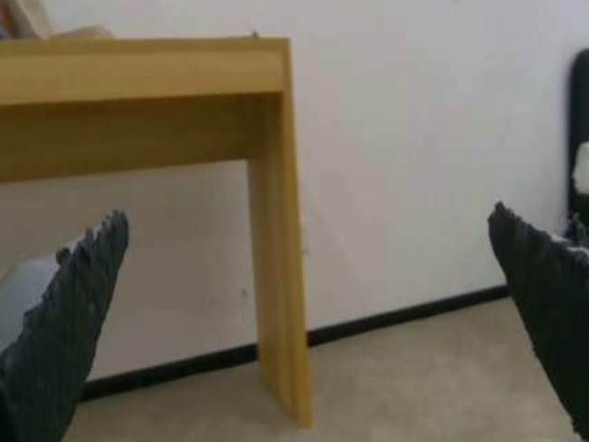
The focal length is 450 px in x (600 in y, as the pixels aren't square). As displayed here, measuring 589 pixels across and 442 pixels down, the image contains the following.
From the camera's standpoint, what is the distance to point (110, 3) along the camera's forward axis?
1362mm

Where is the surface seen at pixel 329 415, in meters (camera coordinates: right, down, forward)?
(0.095, 0.407, 1.241)

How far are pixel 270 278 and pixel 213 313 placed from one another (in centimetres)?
32.4

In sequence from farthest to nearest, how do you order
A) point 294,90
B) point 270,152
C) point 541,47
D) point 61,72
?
point 541,47
point 294,90
point 270,152
point 61,72

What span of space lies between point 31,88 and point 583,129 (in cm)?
226.8

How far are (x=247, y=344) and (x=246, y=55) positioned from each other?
2.594ft

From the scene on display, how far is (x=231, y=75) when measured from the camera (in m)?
1.153

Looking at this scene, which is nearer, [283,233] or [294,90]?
[283,233]

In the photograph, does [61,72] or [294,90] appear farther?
[294,90]

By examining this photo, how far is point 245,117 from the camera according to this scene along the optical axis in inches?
58.08

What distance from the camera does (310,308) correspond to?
1662 millimetres

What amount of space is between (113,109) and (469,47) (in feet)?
4.592

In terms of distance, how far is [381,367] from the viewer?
1.482 metres

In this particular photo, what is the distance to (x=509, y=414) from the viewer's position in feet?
3.896

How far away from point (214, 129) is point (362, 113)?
0.583 meters

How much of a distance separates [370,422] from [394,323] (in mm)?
633

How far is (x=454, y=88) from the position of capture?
1.853 meters

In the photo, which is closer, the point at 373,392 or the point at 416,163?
the point at 373,392

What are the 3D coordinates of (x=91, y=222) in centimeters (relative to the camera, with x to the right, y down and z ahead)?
(-64.2, 0.3, 138.7)

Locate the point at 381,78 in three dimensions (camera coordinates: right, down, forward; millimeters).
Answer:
(328, -405, 1726)

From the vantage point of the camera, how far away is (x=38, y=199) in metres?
1.359

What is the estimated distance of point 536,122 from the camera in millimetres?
2036

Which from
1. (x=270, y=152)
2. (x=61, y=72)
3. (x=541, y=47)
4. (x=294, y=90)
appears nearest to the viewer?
(x=61, y=72)
